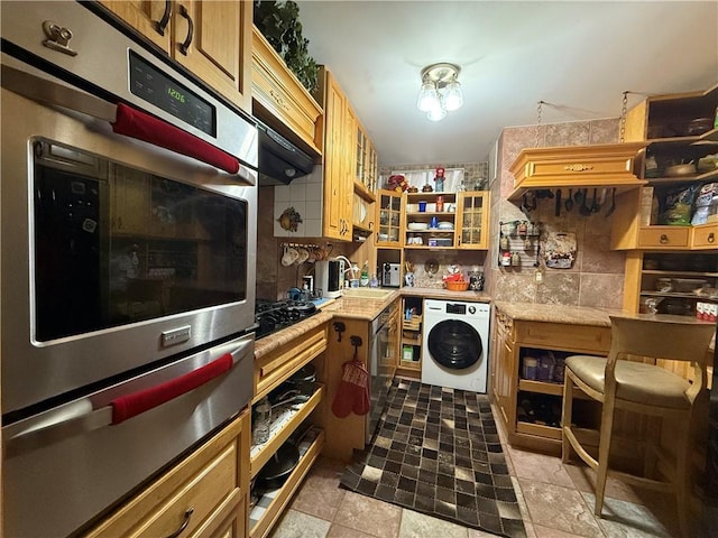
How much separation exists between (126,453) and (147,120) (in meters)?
0.63

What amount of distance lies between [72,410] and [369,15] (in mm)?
1761

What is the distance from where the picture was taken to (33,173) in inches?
16.0

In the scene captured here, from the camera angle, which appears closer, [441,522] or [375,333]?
[441,522]

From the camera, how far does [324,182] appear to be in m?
1.81

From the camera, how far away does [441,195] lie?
3.33m

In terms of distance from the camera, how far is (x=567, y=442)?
1.80m

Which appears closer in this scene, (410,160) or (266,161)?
(266,161)

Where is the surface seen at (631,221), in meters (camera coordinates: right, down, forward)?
(1.96, -0.34, 2.07)

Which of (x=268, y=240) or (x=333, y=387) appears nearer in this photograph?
(x=333, y=387)

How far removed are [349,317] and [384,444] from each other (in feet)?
3.02

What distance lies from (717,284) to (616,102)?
1.41 m

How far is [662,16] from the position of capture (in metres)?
1.34

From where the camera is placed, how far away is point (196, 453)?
0.75 metres

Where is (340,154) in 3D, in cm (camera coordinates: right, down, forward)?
(-13, -80, 201)

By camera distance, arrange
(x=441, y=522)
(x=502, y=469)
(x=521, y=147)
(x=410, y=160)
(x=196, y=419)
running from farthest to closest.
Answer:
1. (x=410, y=160)
2. (x=521, y=147)
3. (x=502, y=469)
4. (x=441, y=522)
5. (x=196, y=419)

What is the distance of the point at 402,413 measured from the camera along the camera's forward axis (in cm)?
232

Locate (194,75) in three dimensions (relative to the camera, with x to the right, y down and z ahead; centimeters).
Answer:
(-39, -45, 68)

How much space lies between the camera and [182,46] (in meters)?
0.64

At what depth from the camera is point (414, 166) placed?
11.9 feet

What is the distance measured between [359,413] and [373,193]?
7.17 feet

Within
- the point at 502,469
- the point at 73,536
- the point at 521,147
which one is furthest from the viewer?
the point at 521,147

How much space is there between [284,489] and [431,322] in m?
1.88
